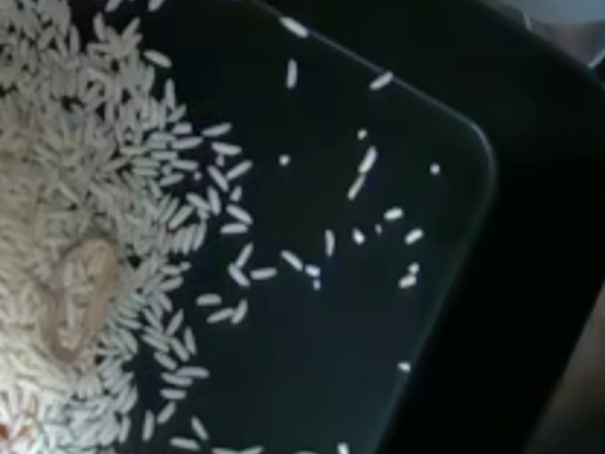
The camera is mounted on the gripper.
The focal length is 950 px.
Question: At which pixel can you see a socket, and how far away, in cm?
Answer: No socket in view

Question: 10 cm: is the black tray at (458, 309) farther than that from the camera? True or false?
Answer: True

